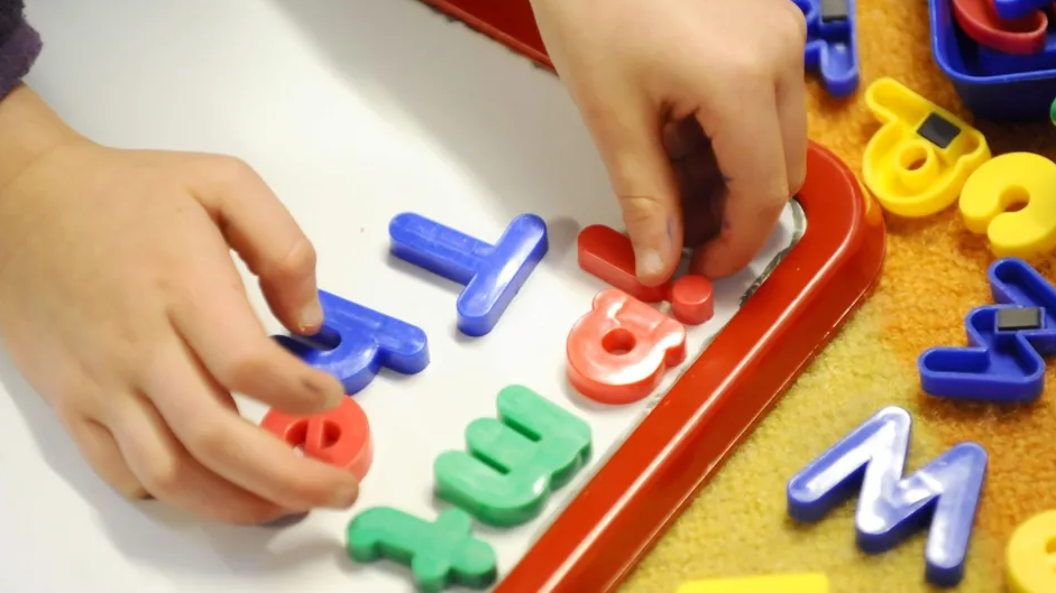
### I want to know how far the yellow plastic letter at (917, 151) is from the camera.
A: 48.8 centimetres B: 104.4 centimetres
A

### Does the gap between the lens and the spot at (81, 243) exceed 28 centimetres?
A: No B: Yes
B

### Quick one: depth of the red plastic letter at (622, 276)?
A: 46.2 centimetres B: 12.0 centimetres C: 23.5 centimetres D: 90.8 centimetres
A

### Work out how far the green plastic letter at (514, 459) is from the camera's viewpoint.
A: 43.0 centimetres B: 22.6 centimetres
A

